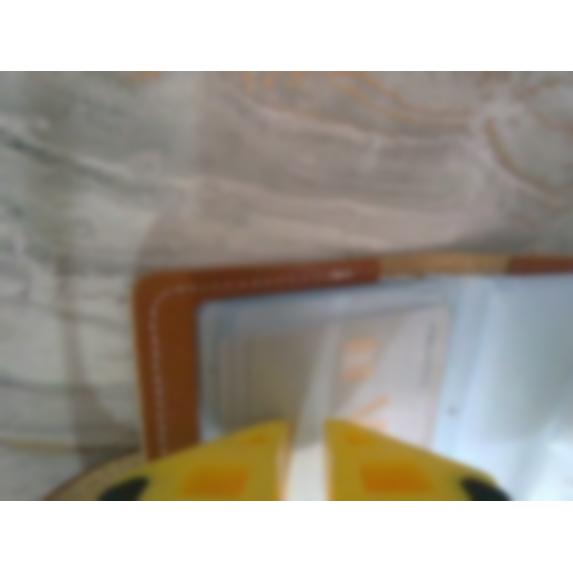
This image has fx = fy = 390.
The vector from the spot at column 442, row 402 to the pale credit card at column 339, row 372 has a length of 3.8 cm.
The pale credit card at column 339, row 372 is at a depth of 9.3 cm.
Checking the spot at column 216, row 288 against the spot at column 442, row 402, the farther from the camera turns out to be the spot at column 442, row 402.
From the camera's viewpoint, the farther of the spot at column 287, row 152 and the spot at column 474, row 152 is the spot at column 474, row 152.
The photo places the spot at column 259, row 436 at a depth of 7.9 cm.
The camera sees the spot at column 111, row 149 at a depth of 6.9 cm.
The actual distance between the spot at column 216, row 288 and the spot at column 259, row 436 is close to 3.1 cm.
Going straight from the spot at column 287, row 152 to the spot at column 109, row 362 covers 5.7 cm.
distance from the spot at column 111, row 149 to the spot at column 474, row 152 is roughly 8.9 cm
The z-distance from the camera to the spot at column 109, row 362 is 7.9 cm.
